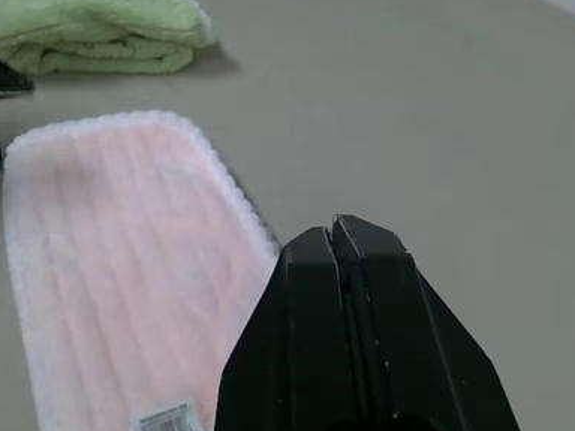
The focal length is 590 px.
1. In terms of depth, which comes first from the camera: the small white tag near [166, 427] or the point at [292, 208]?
The small white tag near [166, 427]
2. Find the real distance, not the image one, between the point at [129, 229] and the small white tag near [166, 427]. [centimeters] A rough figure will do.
Approximately 11 centimeters
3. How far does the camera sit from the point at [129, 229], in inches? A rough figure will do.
Approximately 11 inches
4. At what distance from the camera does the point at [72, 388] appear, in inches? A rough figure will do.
Approximately 9 inches
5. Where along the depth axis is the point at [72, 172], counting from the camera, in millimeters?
Approximately 325 millimeters
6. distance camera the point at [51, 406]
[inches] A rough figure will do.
Approximately 8 inches
